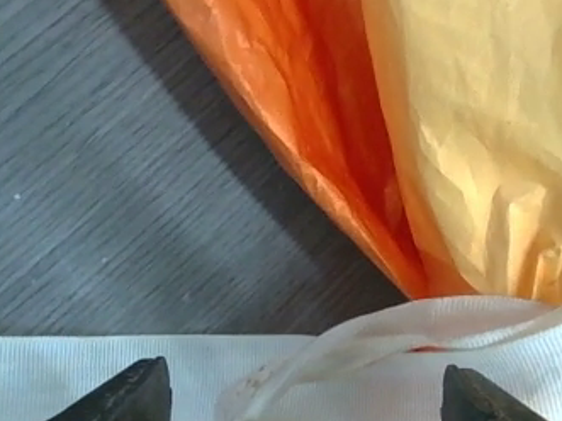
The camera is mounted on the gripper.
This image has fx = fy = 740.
Along the viewing direction, how far away is pixel 160,296?
19.6 centimeters
Estimate, in the real 3D scene, the distance from pixel 160,296 to pixel 63,143.
4.6 centimeters
Seen from the camera, which is farther off, pixel 99,330 or pixel 428,231?
pixel 99,330
Report the depth value at pixel 12,286.
18.3 centimeters
Kindly provide the distance between pixel 189,168 and pixel 214,345.
4.8 centimeters
How much is the distance from pixel 12,286 to pixel 99,330?
2.4 centimeters
